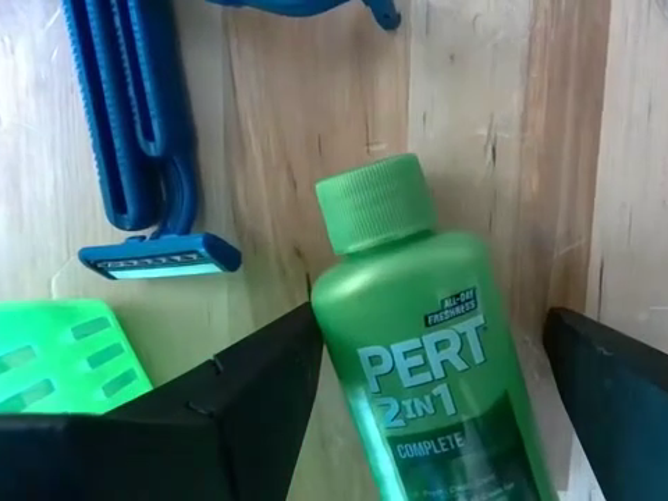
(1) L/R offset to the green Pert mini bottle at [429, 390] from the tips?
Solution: 0.4 centimeters left.
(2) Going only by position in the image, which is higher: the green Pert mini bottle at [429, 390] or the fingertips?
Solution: The fingertips.
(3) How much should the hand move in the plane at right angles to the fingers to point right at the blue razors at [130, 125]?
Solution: 7.1 centimeters left / 4.8 centimeters up.
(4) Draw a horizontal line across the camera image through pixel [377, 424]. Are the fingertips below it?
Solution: No.
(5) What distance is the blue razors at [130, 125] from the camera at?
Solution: About 10.2 centimeters.
